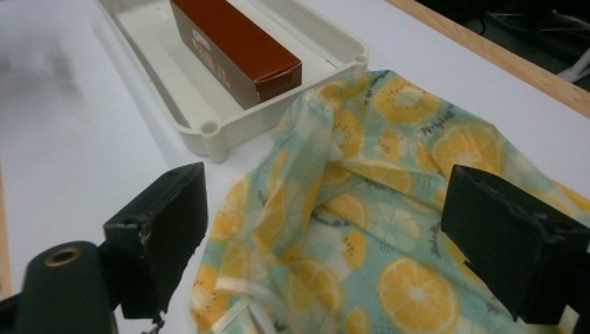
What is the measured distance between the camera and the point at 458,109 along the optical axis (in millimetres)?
206

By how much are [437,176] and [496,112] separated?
0.155 metres

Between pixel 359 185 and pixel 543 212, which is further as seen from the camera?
pixel 359 185

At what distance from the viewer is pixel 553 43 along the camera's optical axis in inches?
58.75

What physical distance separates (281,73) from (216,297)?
0.580 feet

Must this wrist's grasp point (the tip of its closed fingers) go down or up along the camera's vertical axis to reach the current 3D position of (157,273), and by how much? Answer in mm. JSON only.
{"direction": "down", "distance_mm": 17}

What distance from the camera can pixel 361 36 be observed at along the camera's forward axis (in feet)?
1.287

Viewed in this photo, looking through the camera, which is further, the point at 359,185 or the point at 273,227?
the point at 359,185

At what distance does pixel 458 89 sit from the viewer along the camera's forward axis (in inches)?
13.05

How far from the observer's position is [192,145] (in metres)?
0.256

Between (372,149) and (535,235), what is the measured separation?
0.596 ft

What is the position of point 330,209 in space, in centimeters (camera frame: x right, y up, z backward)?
(2.8, -3.3, -23.7)

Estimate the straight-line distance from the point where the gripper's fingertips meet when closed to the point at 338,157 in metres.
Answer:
0.126

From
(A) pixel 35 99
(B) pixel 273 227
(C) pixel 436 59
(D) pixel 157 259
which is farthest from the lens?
(C) pixel 436 59

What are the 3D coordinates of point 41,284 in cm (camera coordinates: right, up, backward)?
(-4.4, -2.1, -5.3)

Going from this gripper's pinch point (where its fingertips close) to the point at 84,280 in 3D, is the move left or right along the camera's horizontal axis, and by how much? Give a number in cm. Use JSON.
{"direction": "left", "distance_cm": 4.6}

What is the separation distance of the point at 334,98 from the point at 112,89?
254 mm

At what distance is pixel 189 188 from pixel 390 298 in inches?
6.72

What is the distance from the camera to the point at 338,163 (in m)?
0.241

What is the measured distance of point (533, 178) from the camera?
0.173 m

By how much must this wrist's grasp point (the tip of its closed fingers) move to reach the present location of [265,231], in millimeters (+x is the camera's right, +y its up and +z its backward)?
(-24, -26, -39)

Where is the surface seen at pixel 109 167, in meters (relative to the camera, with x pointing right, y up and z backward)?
(-0.162, -0.001, -0.264)

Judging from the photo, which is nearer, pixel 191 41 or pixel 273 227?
pixel 273 227

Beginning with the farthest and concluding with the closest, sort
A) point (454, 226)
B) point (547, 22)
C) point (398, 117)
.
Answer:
1. point (547, 22)
2. point (398, 117)
3. point (454, 226)

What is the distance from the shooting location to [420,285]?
206mm

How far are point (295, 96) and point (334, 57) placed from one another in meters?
0.116

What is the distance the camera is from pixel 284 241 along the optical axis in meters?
0.176
